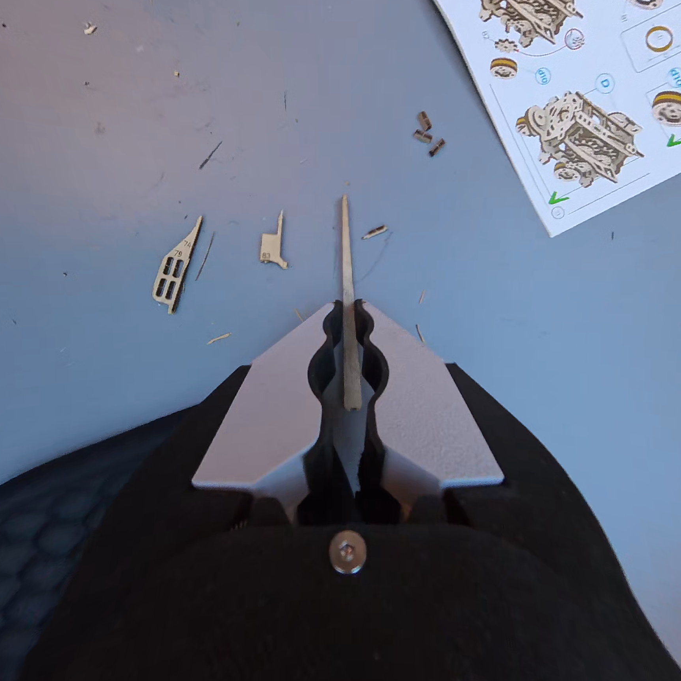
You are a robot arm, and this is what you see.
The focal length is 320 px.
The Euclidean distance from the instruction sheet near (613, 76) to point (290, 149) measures 167 mm.
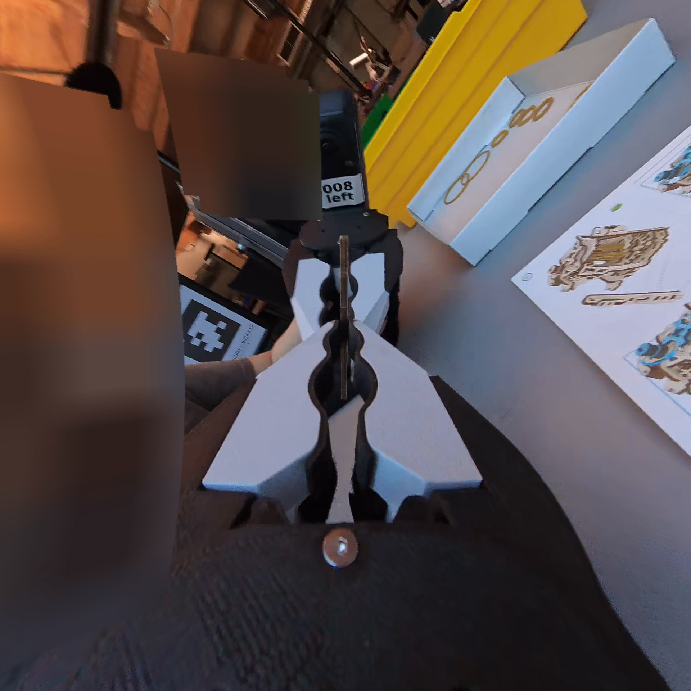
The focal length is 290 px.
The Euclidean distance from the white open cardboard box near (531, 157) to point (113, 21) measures 4249 mm.
